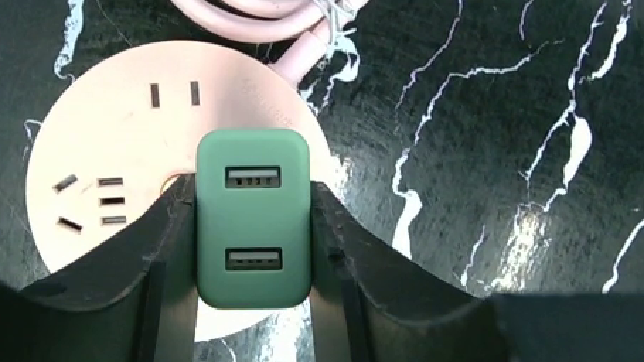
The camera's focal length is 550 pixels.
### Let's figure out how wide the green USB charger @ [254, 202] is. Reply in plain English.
Measured across, the green USB charger @ [254, 202] comes to 2.6 centimeters.

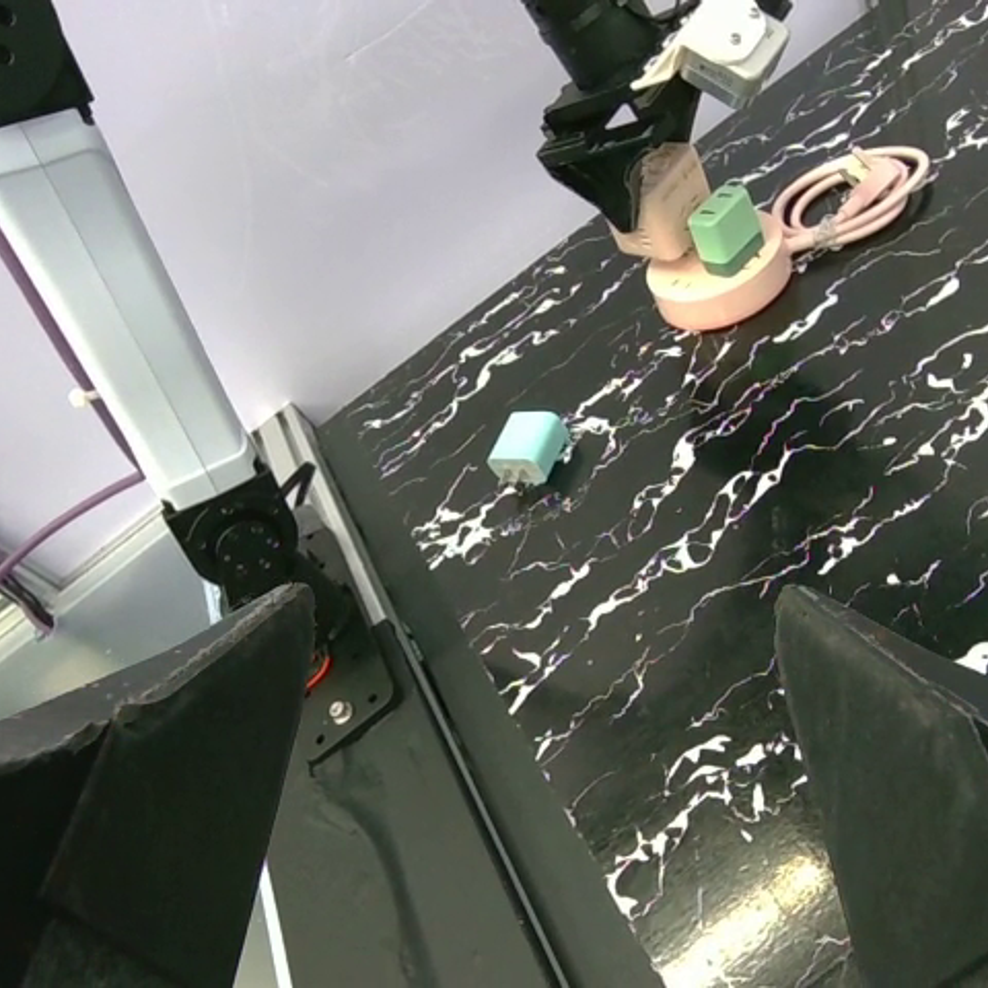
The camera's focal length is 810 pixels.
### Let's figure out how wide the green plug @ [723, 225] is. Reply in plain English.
Measured across, the green plug @ [723, 225] comes to 4.5 centimeters.

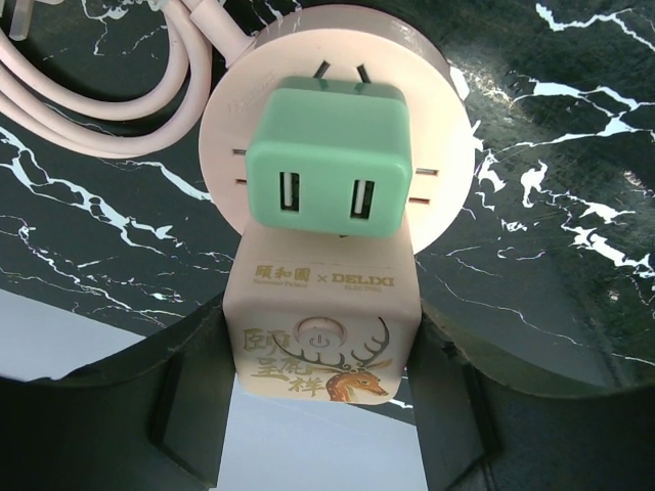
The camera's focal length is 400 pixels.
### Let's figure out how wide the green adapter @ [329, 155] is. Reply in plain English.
Measured across, the green adapter @ [329, 155] comes to 3.8 centimeters.

